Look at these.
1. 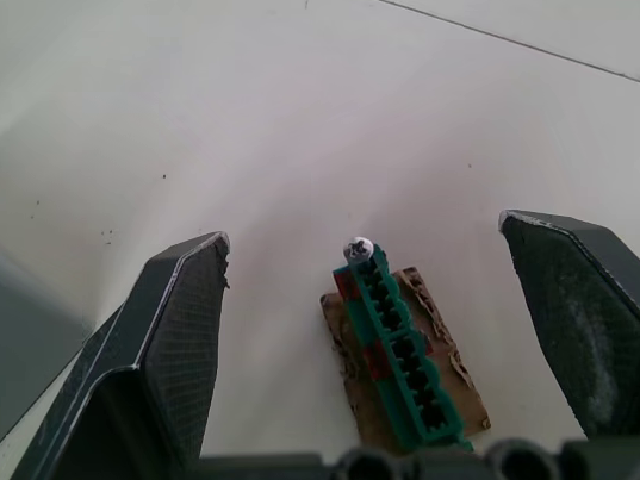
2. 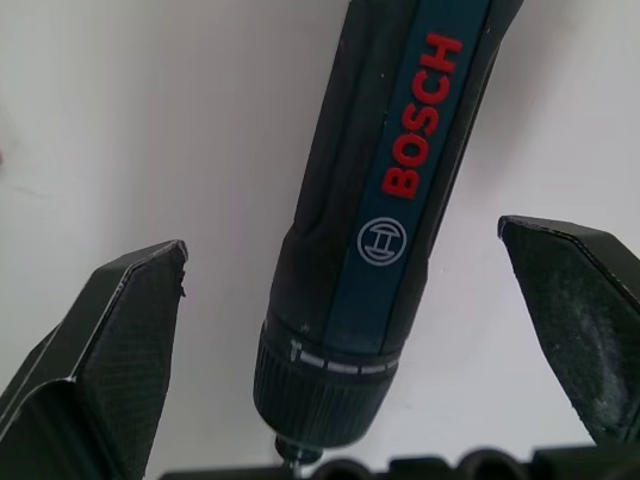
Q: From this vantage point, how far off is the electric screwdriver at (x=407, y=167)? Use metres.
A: 0.092m
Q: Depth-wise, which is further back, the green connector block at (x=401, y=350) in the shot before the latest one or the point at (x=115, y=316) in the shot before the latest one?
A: the green connector block at (x=401, y=350) in the shot before the latest one
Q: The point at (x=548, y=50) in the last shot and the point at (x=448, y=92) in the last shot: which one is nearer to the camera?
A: the point at (x=448, y=92) in the last shot
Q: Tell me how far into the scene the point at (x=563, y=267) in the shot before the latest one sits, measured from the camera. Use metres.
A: 0.078m
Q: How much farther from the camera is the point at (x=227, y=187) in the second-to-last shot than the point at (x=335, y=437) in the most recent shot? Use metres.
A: 0.022m
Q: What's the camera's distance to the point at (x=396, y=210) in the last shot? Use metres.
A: 0.094m
